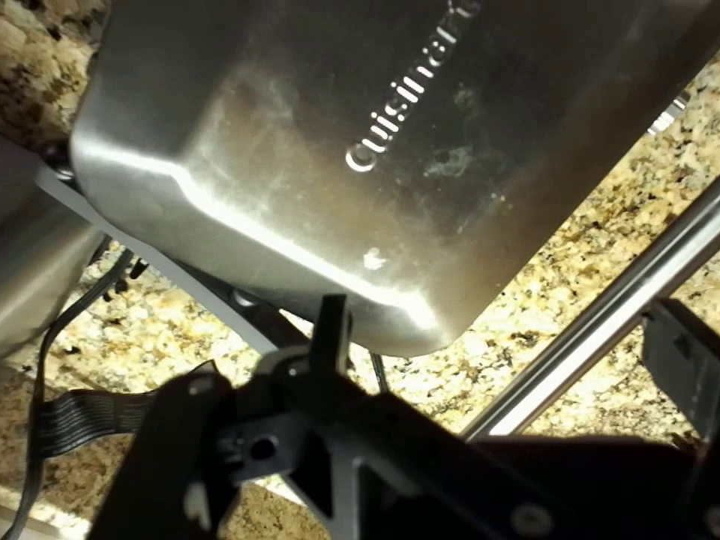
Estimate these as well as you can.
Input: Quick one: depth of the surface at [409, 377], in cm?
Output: Around 50.1 centimetres.
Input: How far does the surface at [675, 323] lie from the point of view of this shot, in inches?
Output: It's roughly 5.4 inches from the lens.
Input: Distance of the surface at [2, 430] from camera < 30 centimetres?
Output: no
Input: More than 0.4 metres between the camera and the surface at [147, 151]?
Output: no
